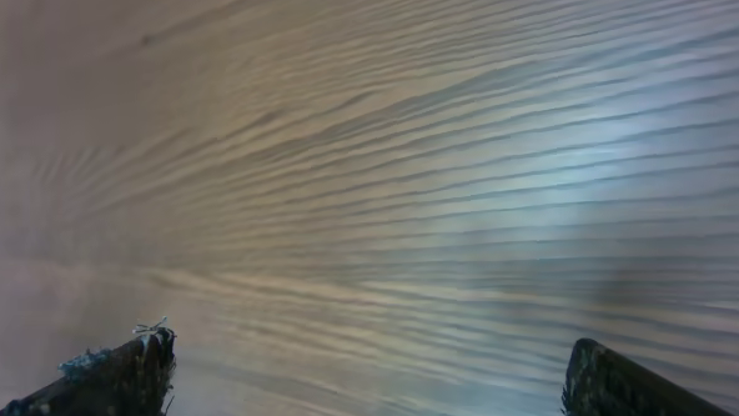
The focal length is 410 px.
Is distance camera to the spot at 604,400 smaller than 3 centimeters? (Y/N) N
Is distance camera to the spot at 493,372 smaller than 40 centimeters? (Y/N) Y
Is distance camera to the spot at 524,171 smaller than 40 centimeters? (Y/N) Y
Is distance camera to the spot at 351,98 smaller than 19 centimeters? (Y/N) N
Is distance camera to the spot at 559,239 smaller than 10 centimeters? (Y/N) N
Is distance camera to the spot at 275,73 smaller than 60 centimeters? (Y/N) Y
